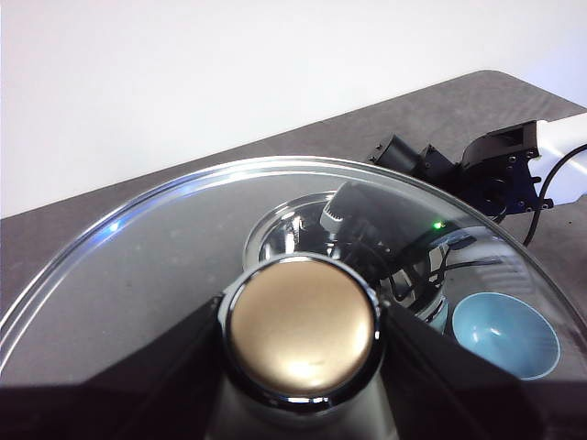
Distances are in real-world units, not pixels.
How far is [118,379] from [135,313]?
11.6 cm

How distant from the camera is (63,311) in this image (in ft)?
0.565

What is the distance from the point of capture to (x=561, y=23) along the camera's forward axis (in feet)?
3.828

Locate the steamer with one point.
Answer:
(285, 228)

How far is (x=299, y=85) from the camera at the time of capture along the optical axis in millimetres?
921

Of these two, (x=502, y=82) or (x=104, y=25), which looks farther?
(x=502, y=82)

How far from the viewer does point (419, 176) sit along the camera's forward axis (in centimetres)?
42.6

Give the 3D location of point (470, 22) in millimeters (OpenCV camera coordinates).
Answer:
(413, -483, 1019)

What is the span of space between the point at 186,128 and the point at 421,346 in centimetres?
84.4

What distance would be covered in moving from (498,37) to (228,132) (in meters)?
0.752

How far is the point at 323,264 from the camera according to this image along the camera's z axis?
114mm

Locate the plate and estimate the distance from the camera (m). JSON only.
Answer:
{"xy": [507, 335], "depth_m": 0.502}

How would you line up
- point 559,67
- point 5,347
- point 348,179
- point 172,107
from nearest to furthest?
point 5,347 < point 348,179 < point 172,107 < point 559,67

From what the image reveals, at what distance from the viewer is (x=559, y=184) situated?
380 millimetres

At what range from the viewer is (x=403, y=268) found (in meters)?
0.270

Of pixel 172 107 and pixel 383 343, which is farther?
pixel 172 107

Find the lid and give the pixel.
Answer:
[146,266]

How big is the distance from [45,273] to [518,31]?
1276mm

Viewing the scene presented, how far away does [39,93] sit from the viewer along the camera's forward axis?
69.7 cm

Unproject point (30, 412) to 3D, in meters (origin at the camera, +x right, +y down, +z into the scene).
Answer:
(-0.034, 0.025, 0.053)
